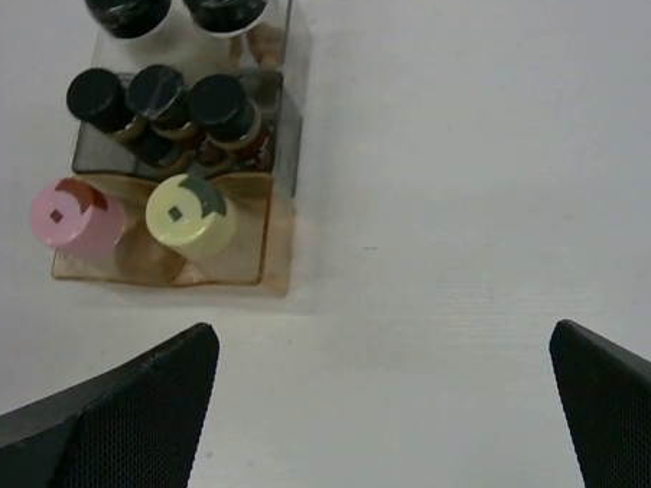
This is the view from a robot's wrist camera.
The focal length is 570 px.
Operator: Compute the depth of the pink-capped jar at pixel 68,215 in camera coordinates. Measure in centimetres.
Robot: 36
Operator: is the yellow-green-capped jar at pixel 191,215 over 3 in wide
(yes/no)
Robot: No.
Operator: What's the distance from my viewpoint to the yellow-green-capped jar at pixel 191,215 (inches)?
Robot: 14
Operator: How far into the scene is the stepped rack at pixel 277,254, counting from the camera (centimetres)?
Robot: 41
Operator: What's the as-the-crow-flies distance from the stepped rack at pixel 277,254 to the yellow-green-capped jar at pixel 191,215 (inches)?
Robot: 3
